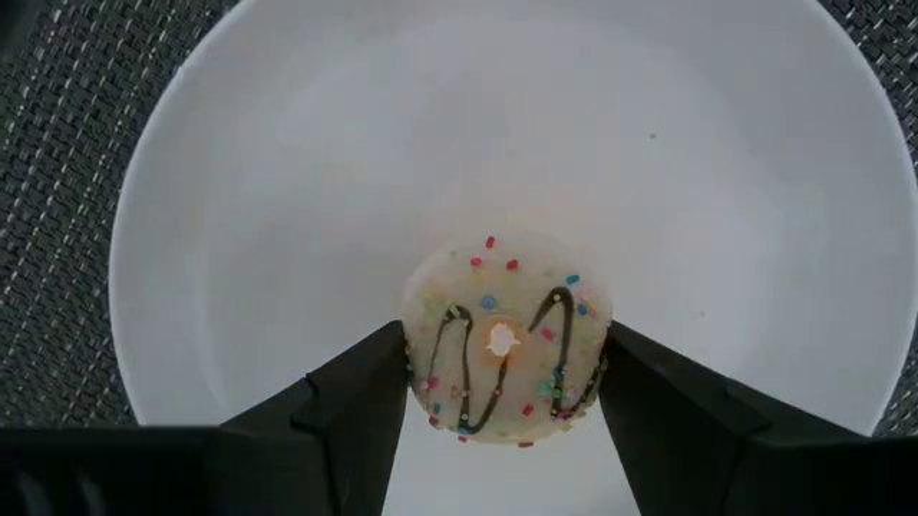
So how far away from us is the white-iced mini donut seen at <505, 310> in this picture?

~9.4 centimetres

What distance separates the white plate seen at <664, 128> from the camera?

~10.6 centimetres

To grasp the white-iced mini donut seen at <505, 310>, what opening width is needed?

~4.0 centimetres

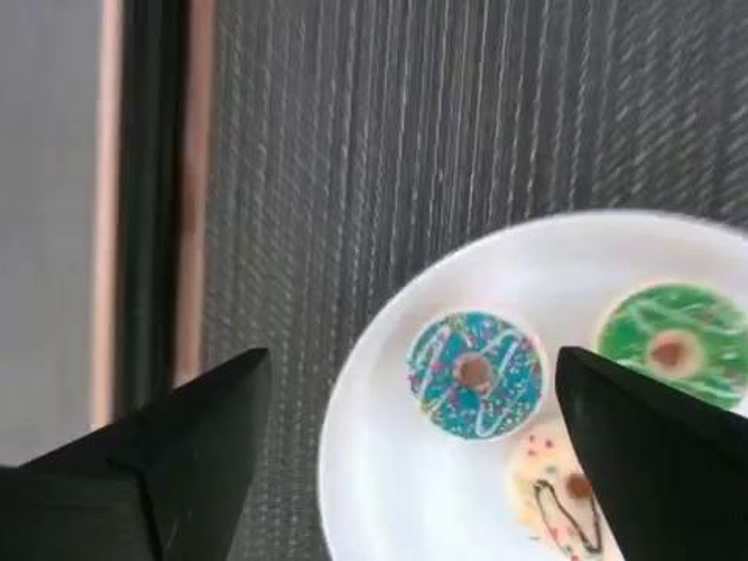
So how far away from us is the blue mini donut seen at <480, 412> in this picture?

~16.6 centimetres

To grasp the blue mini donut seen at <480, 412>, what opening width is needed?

~4.3 centimetres

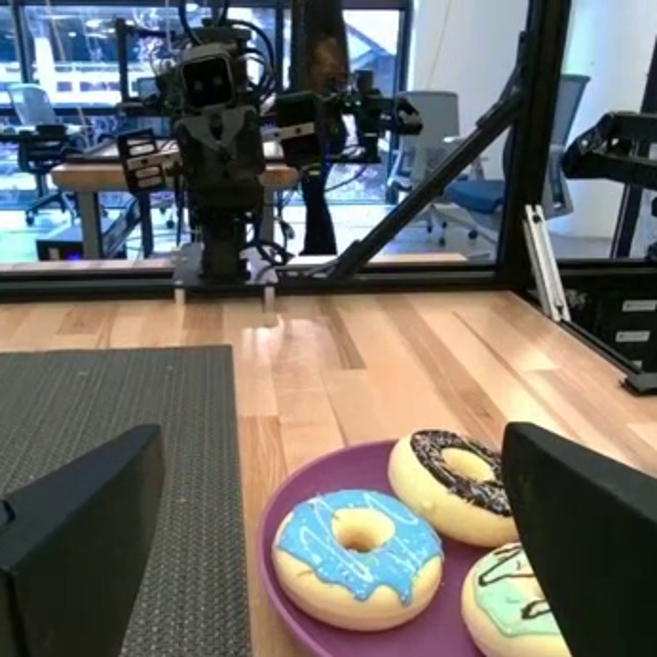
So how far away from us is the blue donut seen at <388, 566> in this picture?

~28.1 centimetres

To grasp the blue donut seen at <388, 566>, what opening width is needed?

~6.4 centimetres

